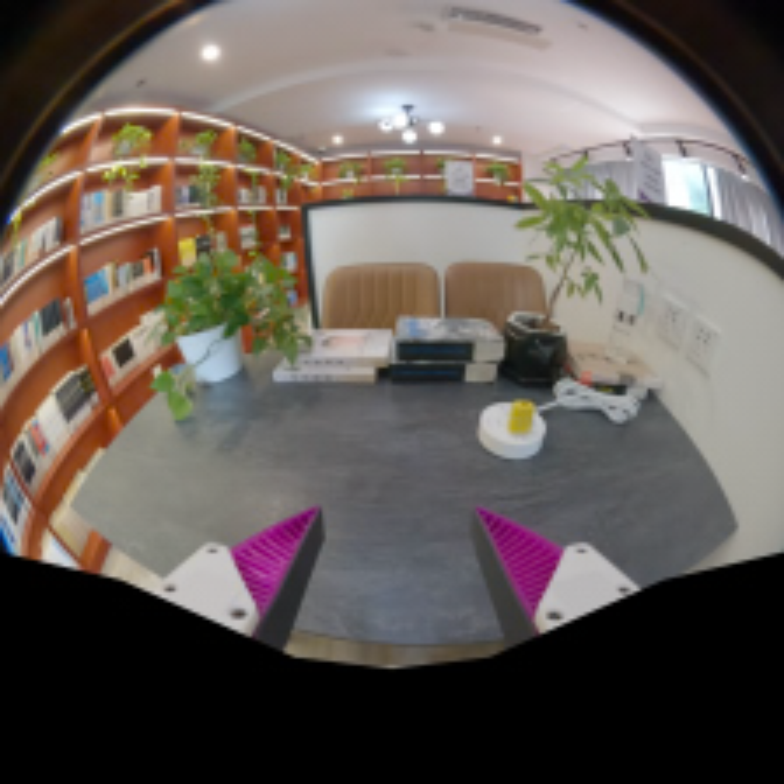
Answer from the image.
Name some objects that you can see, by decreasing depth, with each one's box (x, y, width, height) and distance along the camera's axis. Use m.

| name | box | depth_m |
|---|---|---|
| green potted plant | [385, 158, 21, 34] | 3.797 |
| green potted plant | [486, 161, 25, 25] | 3.590 |
| brown leather chair | [444, 262, 102, 70] | 1.045 |
| brown leather chair | [322, 262, 119, 67] | 1.039 |
| book | [273, 360, 105, 22] | 0.592 |
| white plant pot | [178, 326, 64, 56] | 0.588 |
| book | [396, 315, 108, 49] | 0.540 |
| book | [567, 340, 95, 48] | 0.539 |
| black plant pot | [500, 312, 67, 73] | 0.519 |
| green potted plant | [150, 248, 162, 172] | 0.505 |
| white cable | [539, 378, 101, 46] | 0.498 |
| green potted plant | [504, 158, 144, 224] | 0.433 |
| white round base | [480, 402, 66, 56] | 0.397 |
| yellow block | [508, 399, 28, 35] | 0.382 |

